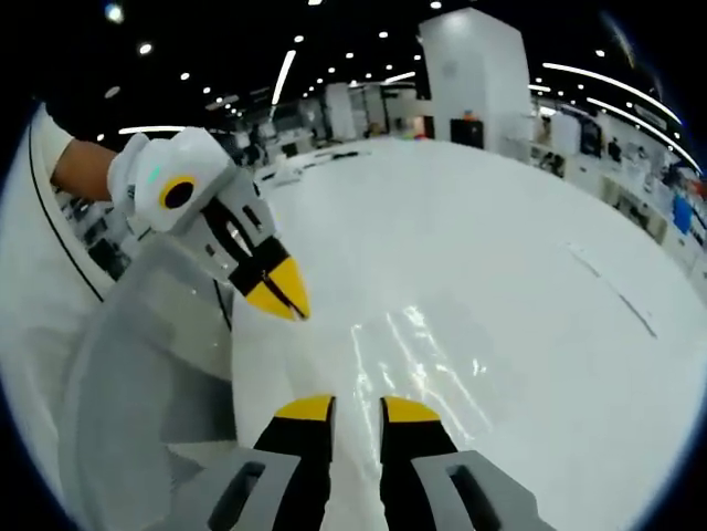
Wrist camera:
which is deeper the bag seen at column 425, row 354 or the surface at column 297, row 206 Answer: The surface at column 297, row 206.
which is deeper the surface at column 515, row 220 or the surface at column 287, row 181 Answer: The surface at column 287, row 181.
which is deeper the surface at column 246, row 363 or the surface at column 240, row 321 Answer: The surface at column 240, row 321.
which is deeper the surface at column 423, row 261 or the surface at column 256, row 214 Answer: The surface at column 423, row 261.
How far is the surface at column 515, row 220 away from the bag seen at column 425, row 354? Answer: Roughly 12.8 inches.
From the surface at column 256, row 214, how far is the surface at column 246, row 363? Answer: ~6.9 inches
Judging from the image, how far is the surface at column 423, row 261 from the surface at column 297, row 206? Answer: About 13.6 inches apart.
